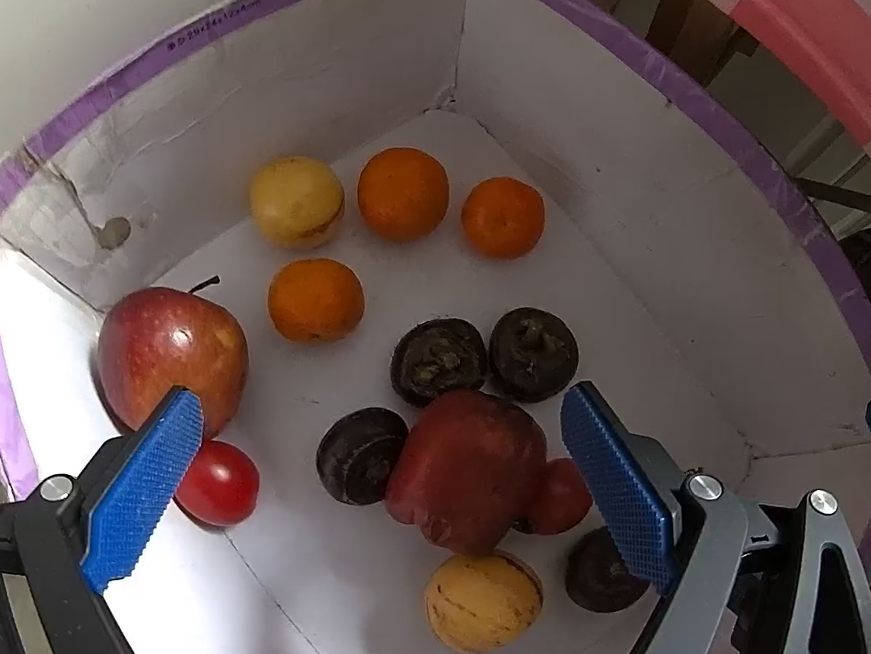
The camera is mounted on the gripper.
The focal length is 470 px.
> Does dragging the red apple leftward take it away from the middle of the image?
yes
> To keep a tool well away from the red apple, on which side of the large dark red fruit seen at (x=469, y=470) should it wait, right or left in the image?
right
> Which of the large dark red fruit seen at (x=469, y=470) or the yellow fruit seen at (x=295, y=201) leaves more empty space between itself and the top of the image?
the large dark red fruit
> Suppose the image is mirrored top-to-bottom; is the red apple then positioned higher in it than the large dark red fruit seen at (x=469, y=470)?
no
> Which direction, left or right, would the large dark red fruit seen at (x=469, y=470) need to go to end up on the other side of the yellow fruit seen at (x=295, y=201) as seen by the camera?
left
